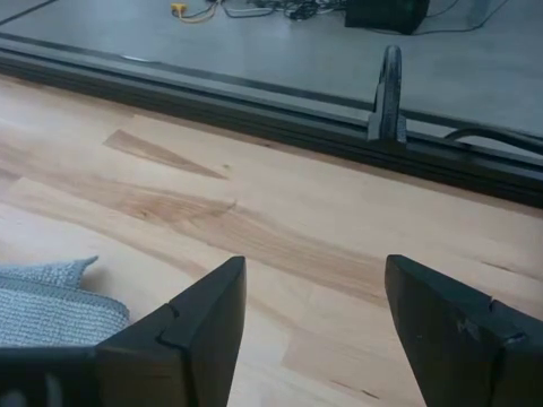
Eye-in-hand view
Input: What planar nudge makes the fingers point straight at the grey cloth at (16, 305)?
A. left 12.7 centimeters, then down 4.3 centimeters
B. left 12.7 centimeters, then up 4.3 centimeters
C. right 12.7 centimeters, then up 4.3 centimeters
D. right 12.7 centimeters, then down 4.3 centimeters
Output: A
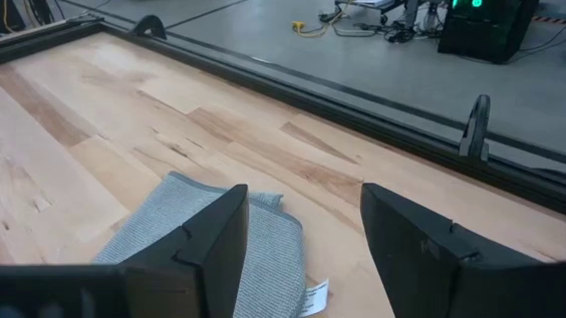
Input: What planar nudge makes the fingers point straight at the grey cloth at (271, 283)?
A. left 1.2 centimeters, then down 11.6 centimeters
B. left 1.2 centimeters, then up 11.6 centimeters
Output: A
